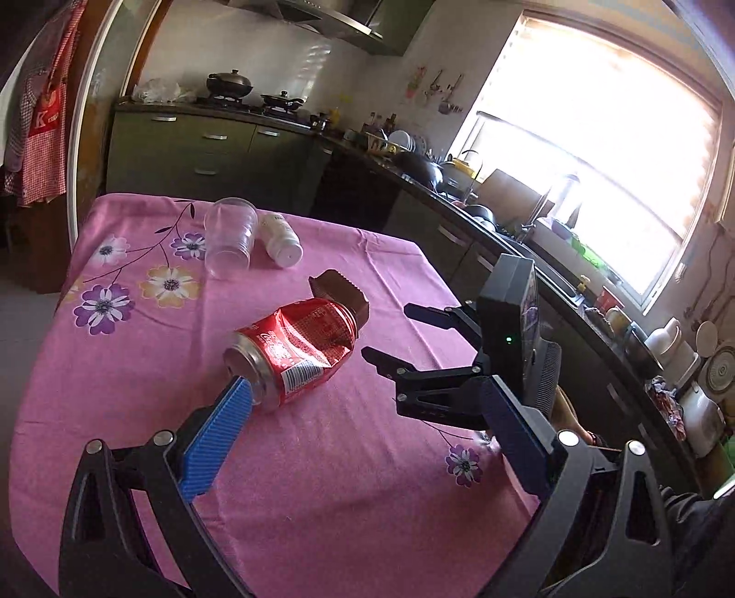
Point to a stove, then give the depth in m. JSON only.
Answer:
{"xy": [226, 103], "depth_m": 1.284}

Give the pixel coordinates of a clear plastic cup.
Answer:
(228, 237)

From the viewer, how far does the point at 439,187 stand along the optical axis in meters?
1.238

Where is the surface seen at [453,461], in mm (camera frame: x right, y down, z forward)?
(86, 155, 233)

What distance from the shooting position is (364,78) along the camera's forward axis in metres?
1.808

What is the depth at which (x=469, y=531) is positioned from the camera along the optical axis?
0.569ft

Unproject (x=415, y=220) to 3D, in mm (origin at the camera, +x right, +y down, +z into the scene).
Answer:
(196, -316, 1065)

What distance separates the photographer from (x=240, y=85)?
1218 millimetres

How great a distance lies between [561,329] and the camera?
676 mm

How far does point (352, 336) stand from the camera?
0.247 meters

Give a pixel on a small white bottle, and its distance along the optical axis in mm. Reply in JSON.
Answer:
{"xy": [281, 239], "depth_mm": 351}

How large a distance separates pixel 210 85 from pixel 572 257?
86.77 inches

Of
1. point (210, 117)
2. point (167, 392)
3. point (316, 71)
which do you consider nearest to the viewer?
point (167, 392)

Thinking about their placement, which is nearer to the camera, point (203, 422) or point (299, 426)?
point (203, 422)

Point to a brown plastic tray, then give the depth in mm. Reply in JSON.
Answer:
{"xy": [342, 294], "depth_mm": 271}

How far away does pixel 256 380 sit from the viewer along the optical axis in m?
0.175

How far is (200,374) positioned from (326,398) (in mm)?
113

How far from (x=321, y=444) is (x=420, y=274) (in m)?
0.395

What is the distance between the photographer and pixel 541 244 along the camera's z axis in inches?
45.75

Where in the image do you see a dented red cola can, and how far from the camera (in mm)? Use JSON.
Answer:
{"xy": [299, 352], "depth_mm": 200}

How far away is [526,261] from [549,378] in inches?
3.71

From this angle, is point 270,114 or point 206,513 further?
point 270,114

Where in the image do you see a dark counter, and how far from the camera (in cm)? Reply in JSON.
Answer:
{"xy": [528, 239], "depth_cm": 117.2}
